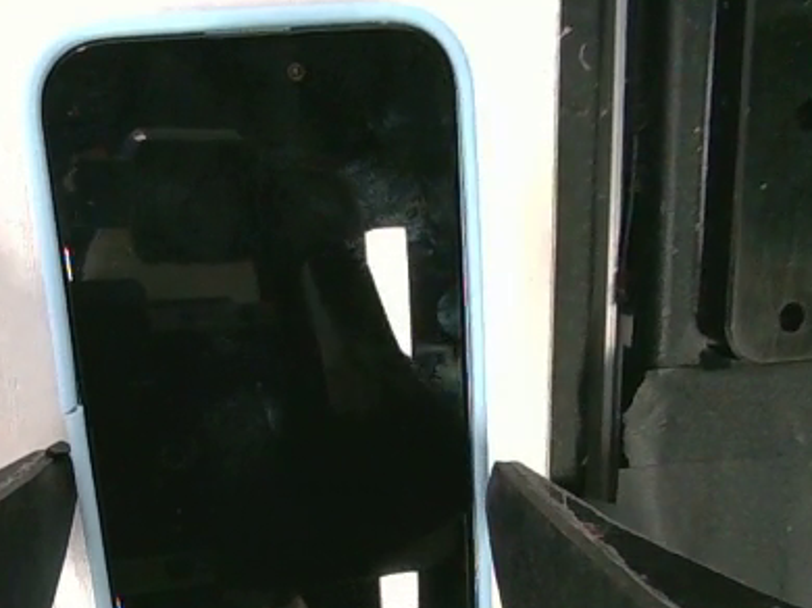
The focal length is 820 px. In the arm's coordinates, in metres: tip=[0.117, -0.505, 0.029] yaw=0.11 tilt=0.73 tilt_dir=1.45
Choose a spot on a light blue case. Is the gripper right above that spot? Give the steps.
Light blue case: at (292, 17)
Where the gripper would land: (271, 467)
Error right in the picture ≈ 0.004 m
Error up in the picture ≈ 0.079 m
Picture right, in the arm's axes = (cos(yaw), sin(yaw)) = (cos(0.11), sin(0.11)) = (0.994, 0.110)
Picture up, in the arm's axes = (-sin(yaw), cos(yaw)) = (-0.110, 0.994)
Move = error right × picture right + error up × picture up = 0.004 × (0.994, 0.110) + 0.079 × (-0.110, 0.994) = (-0.005, 0.079) m
Target = tip + move = (0.117, -0.505) + (-0.005, 0.079) = (0.112, -0.426) m
Length of the move = √((-0.005)² + 0.079²) = 0.079 m
Lined up (within 0.02 m)? 0.079 ≥ 0.02, so no
